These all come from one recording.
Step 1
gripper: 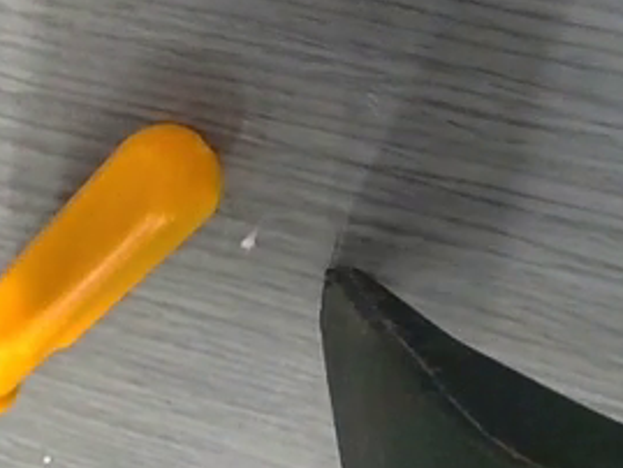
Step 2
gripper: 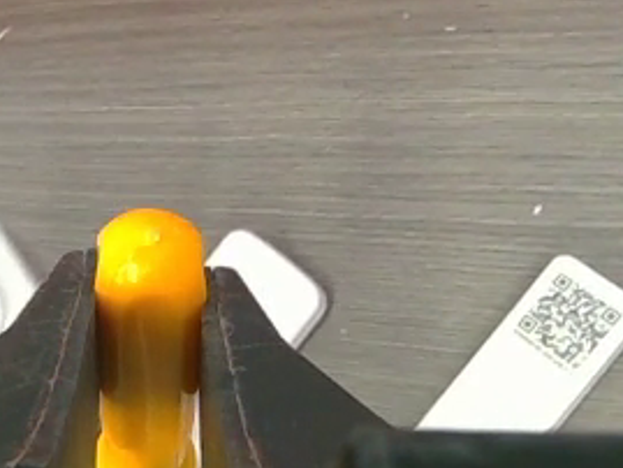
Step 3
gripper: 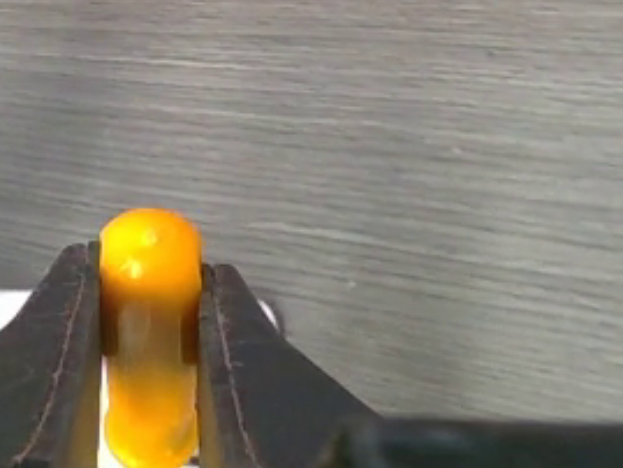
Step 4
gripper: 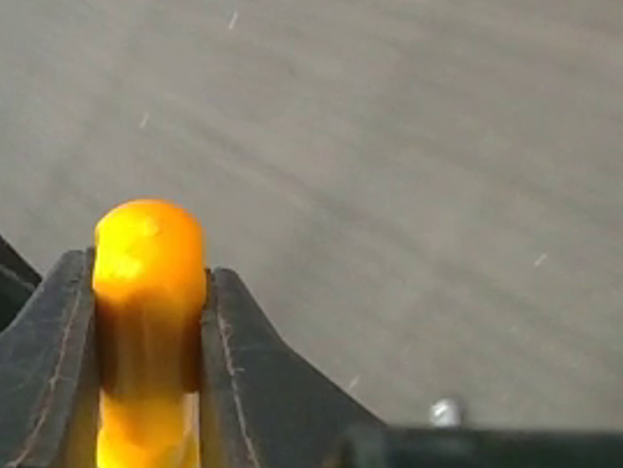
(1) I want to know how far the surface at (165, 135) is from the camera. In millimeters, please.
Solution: 472 millimeters.
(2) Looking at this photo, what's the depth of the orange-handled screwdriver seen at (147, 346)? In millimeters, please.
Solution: 119 millimeters.
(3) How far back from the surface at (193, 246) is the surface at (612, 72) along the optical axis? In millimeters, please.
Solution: 224 millimeters.
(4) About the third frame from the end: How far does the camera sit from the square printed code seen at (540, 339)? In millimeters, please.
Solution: 341 millimeters.
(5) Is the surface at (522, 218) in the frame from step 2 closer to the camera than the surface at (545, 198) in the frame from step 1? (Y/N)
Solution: N.
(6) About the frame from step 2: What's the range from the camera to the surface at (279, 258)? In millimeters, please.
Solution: 388 millimeters.
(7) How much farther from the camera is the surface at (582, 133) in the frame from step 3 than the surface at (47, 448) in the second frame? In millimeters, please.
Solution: 191 millimeters.
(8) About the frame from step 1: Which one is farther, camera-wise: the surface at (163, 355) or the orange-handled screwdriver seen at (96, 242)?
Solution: The surface at (163, 355).
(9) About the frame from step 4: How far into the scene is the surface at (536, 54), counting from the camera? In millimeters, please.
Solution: 360 millimeters.
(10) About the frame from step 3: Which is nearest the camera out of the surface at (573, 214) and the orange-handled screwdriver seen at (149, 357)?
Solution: The orange-handled screwdriver seen at (149, 357).
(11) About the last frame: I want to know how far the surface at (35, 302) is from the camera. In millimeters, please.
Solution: 116 millimeters.
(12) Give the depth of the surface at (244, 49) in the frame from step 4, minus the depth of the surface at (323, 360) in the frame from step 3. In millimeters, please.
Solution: 187 millimeters.
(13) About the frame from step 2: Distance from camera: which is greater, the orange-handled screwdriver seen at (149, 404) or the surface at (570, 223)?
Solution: The surface at (570, 223).
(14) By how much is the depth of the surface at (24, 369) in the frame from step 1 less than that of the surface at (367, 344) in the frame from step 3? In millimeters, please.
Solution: 107 millimeters.
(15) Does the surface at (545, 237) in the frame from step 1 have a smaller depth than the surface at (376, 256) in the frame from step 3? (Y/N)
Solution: Y.
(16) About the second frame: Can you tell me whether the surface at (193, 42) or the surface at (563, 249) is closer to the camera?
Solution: The surface at (563, 249).
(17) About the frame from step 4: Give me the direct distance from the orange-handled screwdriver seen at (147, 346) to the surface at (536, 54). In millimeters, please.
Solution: 276 millimeters.
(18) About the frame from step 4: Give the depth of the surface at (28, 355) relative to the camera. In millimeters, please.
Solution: 97 millimeters.
